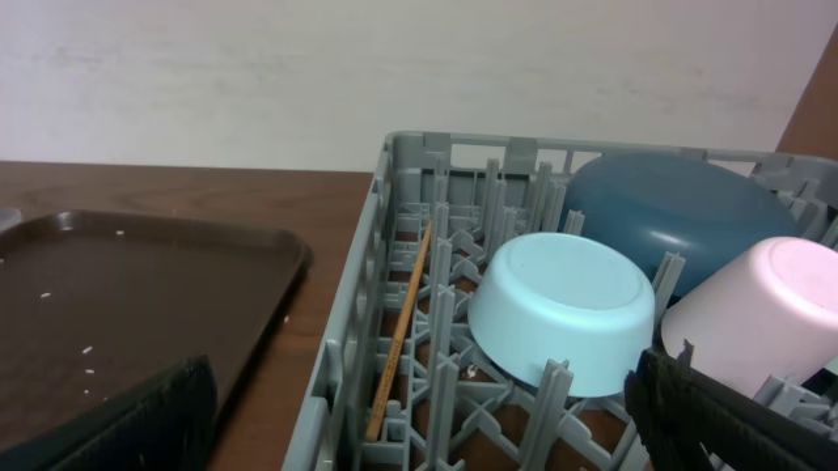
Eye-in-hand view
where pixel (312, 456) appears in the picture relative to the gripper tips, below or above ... below
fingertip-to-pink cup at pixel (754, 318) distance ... 21.9 cm
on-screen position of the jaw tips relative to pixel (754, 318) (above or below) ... below
